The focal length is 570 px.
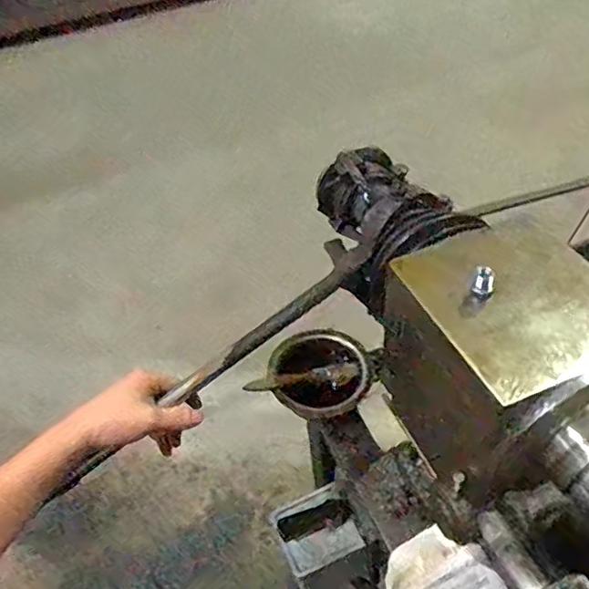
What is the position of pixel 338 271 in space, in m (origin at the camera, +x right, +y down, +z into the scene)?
(0.049, -0.026, 0.637)

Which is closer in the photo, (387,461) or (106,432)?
(106,432)

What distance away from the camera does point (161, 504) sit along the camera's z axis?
1.481 metres

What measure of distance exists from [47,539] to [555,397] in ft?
4.461

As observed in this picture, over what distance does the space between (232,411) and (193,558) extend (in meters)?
0.359

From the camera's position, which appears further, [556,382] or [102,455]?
[102,455]

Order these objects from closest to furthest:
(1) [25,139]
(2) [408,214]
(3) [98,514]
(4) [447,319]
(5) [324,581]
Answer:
(1) [25,139] → (4) [447,319] → (2) [408,214] → (5) [324,581] → (3) [98,514]

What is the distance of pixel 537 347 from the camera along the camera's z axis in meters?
0.445

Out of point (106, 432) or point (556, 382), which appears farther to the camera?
point (106, 432)

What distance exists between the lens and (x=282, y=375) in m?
0.750

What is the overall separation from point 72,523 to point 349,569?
2.274 ft

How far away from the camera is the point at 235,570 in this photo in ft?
4.364

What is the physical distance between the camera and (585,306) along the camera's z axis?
1.546 ft

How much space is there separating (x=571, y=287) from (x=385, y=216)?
0.208 meters

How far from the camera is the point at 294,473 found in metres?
1.499

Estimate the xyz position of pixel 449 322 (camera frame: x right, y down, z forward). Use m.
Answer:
(0.125, 0.023, 0.465)

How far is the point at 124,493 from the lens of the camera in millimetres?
1472

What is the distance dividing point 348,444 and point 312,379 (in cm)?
9.5

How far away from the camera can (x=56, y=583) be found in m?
1.291

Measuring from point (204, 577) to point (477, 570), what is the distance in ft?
3.052

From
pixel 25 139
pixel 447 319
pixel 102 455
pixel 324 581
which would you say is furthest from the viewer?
pixel 324 581

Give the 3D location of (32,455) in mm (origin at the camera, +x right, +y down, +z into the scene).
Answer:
(-215, 132, 469)

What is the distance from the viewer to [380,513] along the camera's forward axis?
2.253ft
